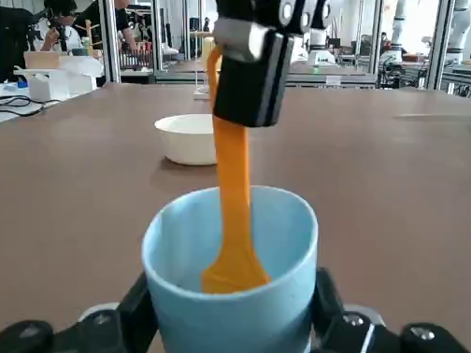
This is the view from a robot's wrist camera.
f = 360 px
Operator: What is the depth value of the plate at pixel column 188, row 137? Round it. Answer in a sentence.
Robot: The z-distance from the camera to the plate at pixel column 188, row 137 is 0.44 meters.
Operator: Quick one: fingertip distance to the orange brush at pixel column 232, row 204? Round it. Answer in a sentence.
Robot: Measured at the fingertips, my distance to the orange brush at pixel column 232, row 204 is 0.04 meters.
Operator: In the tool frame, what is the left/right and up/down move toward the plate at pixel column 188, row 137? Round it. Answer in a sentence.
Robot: The alignment correction needed for the plate at pixel column 188, row 137 in the gripper's frame is 0.08 meters left and 0.04 meters up.
